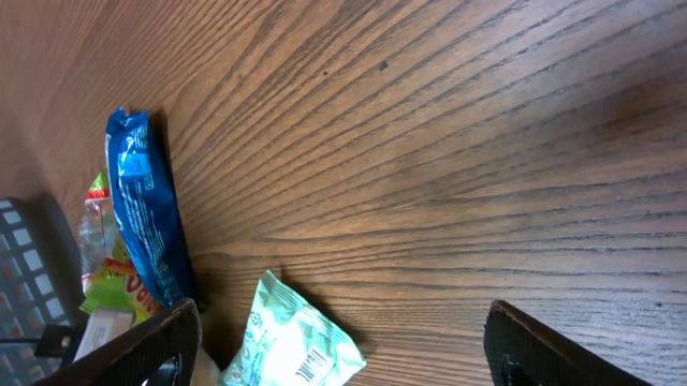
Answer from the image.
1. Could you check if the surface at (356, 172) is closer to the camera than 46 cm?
Yes.
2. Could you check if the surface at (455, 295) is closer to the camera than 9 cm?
No.
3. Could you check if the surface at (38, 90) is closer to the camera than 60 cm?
Yes.
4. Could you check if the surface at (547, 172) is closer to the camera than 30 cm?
Yes.
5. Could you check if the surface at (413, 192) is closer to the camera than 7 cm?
No.
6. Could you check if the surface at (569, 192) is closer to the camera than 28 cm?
Yes.
